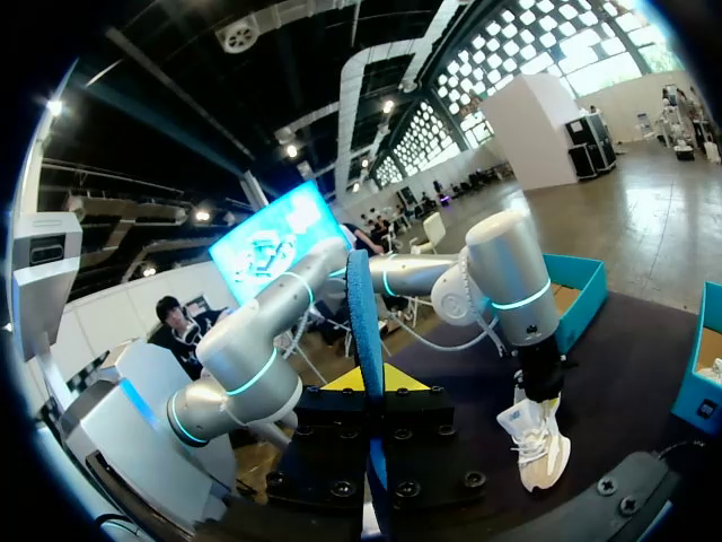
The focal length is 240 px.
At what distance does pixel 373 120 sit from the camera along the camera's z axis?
241.84 inches

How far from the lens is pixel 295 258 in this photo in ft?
5.732

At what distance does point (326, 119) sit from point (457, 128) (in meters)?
3.881

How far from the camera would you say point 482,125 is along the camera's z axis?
17.508ft

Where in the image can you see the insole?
(361, 328)

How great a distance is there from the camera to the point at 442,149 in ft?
21.495

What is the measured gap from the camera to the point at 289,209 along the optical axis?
1674mm

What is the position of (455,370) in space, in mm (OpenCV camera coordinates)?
(266, 318, 736)

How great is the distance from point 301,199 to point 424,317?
6.226ft

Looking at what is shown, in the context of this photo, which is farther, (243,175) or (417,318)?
(243,175)

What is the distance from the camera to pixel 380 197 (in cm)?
682.4

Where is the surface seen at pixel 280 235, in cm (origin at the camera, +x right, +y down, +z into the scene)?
(-73.9, -32.3, 169.6)

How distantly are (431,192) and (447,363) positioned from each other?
22.833 ft

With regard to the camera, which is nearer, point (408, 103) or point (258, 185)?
point (258, 185)

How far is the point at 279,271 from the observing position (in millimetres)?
1741

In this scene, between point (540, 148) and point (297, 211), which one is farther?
point (540, 148)

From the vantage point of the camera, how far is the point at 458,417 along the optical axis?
55.7 cm

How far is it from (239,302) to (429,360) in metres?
1.573
